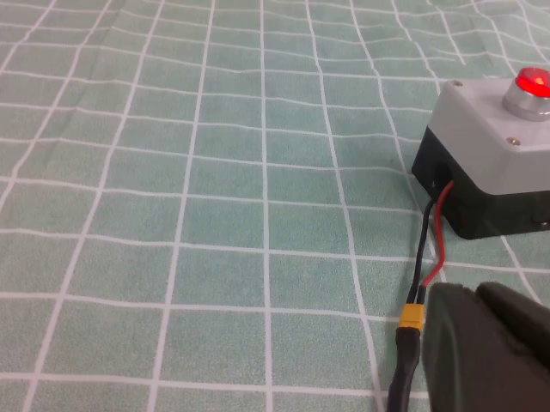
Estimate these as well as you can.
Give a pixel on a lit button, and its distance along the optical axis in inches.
(x=534, y=83), 11 inches

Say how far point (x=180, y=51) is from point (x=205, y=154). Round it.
6 inches

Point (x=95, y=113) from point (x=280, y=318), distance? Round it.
8 inches

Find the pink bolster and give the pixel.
This image doesn't seem to have a pink bolster in it.

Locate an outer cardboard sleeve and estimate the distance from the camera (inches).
There isn't an outer cardboard sleeve in this view.

